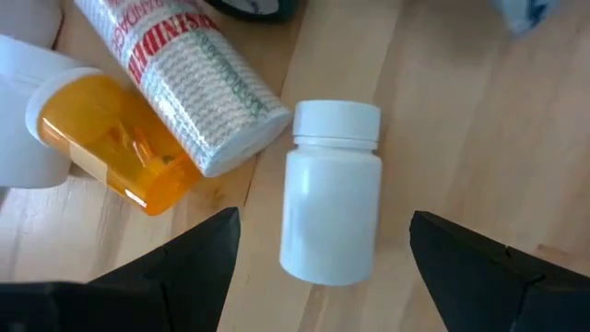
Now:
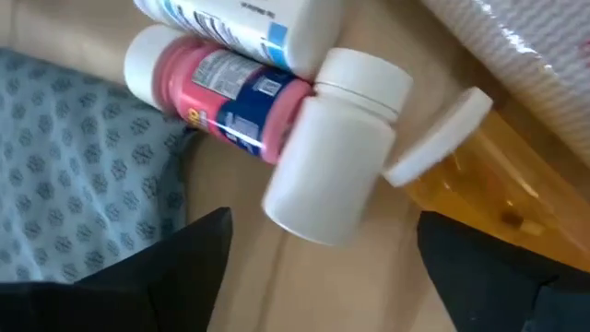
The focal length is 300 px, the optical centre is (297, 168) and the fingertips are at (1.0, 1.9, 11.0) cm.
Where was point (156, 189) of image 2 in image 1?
out of view
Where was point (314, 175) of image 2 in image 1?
out of view
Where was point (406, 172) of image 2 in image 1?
[31, 120]
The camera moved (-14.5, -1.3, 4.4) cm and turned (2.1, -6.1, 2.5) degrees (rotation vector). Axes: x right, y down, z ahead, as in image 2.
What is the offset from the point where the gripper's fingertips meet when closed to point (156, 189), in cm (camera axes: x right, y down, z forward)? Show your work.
Same point in image 1: out of view, so can't triangulate
Depth by eye ≈ 13.5 cm
Right of the camera = (x - centre x) * depth / focal length = (156 - 297) * 13.5 / 300 = -6.3 cm
Down from the camera = (y - centre y) * depth / focal length = (189 - 168) * 13.5 / 300 = 0.9 cm
Offset = (right, down, depth) - fingertips = (-6.3, 0.9, 13.5) - (1.0, 1.9, 11.0) = (-7.3, -1.0, 2.5) cm
Would closing now pinch that exact spot? no
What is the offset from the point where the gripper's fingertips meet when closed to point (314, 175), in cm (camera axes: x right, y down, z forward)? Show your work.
Same point in image 1: out of view, so can't triangulate
Depth by eye ≈ 11.0 cm
Right of the camera = (x - centre x) * depth / focal length = (314 - 297) * 11.0 / 300 = 0.6 cm
Down from the camera = (y - centre y) * depth / focal length = (175 - 168) * 11.0 / 300 = 0.3 cm
Offset = (right, down, depth) - fingertips = (0.6, 0.3, 11.0) - (1.0, 1.9, 11.0) = (-0.4, -1.6, 0.0) cm
Would closing now pinch that exact spot? maybe
